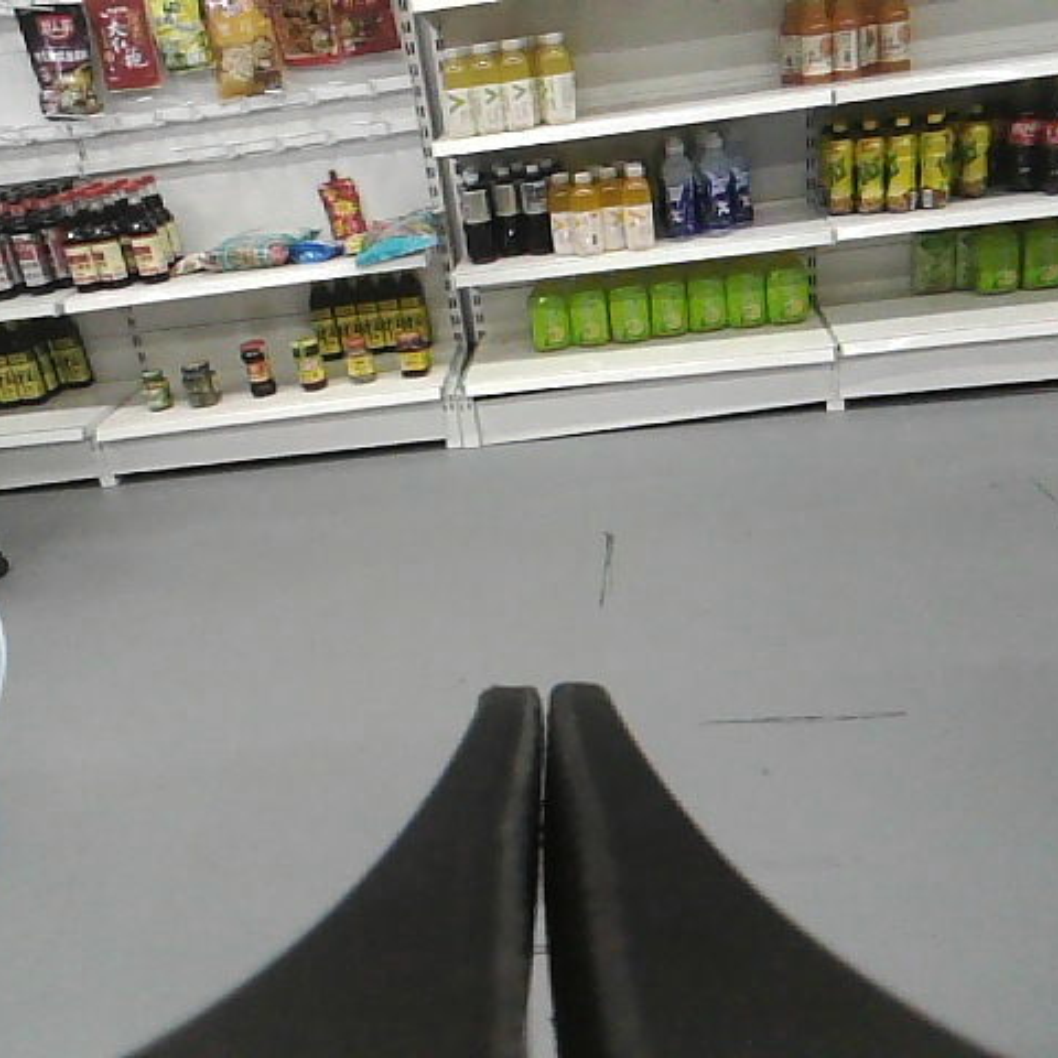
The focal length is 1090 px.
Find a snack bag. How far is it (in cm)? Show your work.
Location: (58, 78)
Opposite edges: (35, 67), (88, 53)
Size in pixels = sqrt((88 - 35)**2 + (67 - 53)**2) = 55 px
Real size ~ 13.3 cm
Depth = focal length * real size / size in pixels = 1090 * 13.3 / 55 = 263.6 cm
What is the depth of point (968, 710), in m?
1.551
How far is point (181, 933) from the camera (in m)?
1.375
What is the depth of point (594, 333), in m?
2.734
